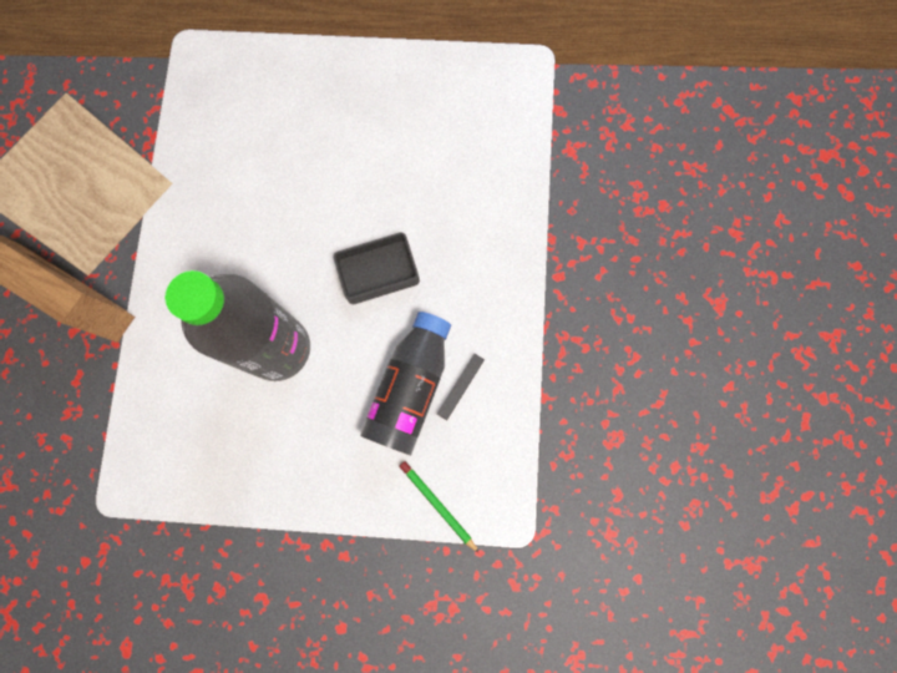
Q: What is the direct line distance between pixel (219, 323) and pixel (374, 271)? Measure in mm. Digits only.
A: 184
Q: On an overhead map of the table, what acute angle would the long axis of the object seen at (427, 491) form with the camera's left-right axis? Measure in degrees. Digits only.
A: 48
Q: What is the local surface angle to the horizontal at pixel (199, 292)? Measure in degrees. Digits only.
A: 0
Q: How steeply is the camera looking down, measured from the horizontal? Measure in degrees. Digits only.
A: 79
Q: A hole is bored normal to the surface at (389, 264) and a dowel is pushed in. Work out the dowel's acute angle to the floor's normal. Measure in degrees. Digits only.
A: 0
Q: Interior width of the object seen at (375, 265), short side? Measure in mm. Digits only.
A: 40
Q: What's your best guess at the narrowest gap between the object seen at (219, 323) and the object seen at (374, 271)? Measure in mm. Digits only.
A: 43
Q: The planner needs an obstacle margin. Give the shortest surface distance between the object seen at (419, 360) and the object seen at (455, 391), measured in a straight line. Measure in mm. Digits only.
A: 10
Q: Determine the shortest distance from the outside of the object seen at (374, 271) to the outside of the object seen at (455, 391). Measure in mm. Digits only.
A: 77
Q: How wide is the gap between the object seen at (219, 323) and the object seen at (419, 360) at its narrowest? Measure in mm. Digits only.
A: 69
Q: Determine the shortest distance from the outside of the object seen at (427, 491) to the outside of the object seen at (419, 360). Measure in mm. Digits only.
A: 6
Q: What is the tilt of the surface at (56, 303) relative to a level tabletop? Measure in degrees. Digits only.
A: 0
